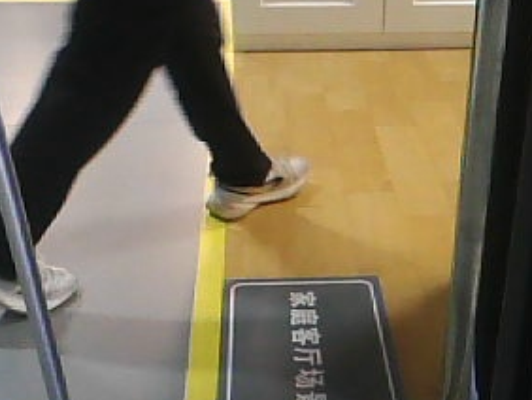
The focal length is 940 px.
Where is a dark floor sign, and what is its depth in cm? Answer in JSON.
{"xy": [308, 348], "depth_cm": 169.1}
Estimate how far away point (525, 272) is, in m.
0.36
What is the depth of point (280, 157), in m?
2.37
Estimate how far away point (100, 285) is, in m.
1.89
